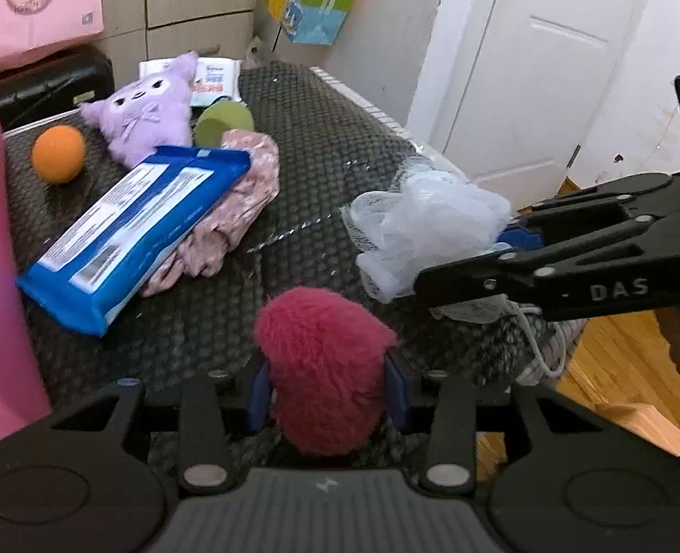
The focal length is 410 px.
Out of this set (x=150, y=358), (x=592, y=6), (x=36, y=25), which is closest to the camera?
(x=150, y=358)

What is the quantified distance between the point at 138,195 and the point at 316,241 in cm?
10.8

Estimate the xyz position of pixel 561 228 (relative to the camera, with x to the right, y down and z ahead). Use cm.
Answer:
(12.0, -2.5, 20.0)

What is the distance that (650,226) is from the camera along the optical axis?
0.133 meters

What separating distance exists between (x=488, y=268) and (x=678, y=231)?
0.271 feet

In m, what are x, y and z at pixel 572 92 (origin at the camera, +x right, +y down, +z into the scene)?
(0.724, -0.557, 1.036)

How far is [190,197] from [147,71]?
0.609 feet

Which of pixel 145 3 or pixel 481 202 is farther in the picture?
pixel 145 3

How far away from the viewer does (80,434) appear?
0.063 meters

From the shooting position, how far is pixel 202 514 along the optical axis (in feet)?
0.164

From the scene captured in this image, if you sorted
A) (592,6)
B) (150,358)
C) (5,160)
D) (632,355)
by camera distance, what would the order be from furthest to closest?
(632,355) > (592,6) > (5,160) > (150,358)

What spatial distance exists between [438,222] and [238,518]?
0.502 feet

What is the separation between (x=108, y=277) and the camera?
16.3cm

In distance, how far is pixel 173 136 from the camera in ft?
0.827

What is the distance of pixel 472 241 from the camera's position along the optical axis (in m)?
0.177

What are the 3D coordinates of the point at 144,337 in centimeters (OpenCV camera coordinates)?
(-9.6, 3.1, 18.6)

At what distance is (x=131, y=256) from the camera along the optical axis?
173mm

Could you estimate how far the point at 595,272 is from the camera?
0.401ft

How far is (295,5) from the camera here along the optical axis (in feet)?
2.382

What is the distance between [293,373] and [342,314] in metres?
0.027

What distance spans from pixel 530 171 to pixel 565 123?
211 millimetres

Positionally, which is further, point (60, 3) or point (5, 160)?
point (60, 3)
